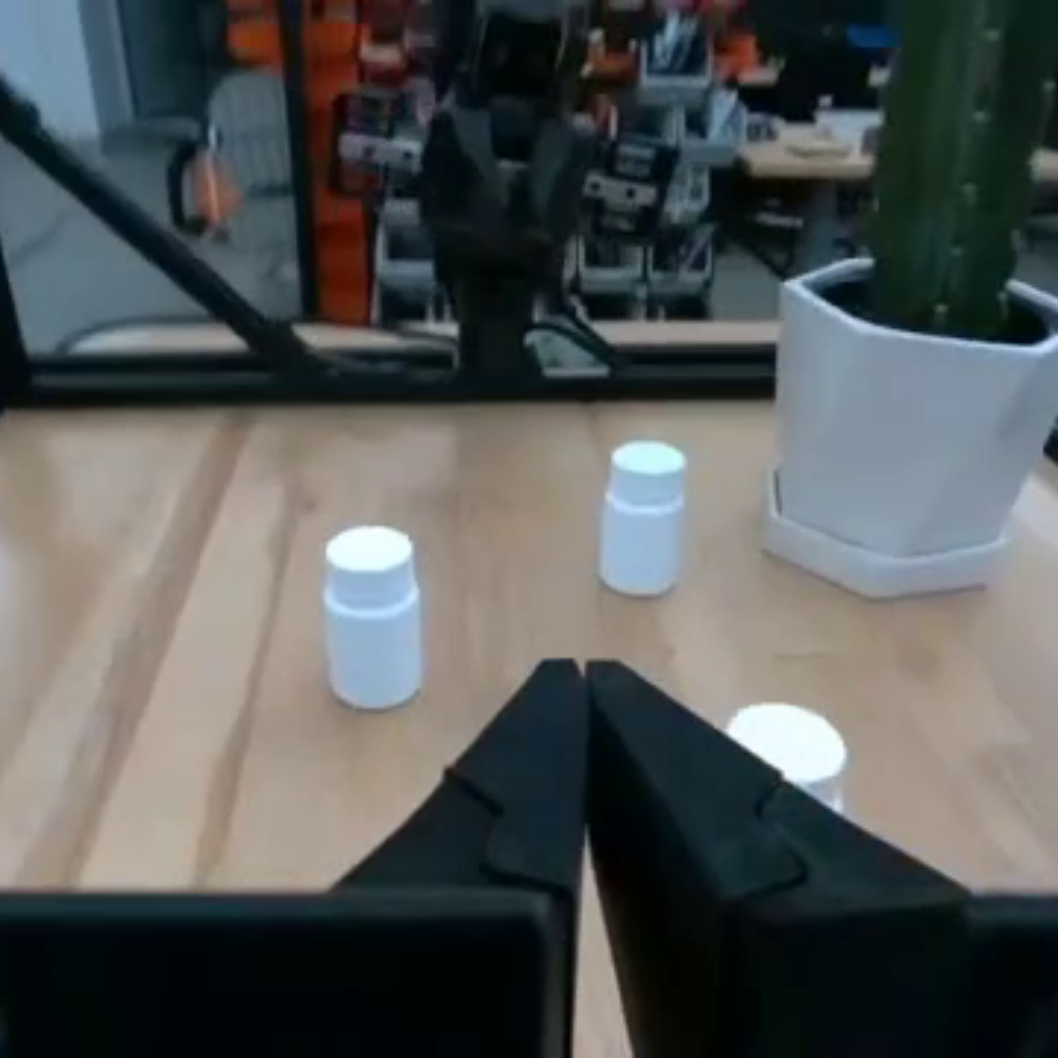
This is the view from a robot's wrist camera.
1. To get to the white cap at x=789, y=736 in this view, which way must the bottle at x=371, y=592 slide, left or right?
right
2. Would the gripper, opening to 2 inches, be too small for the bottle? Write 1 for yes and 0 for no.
0
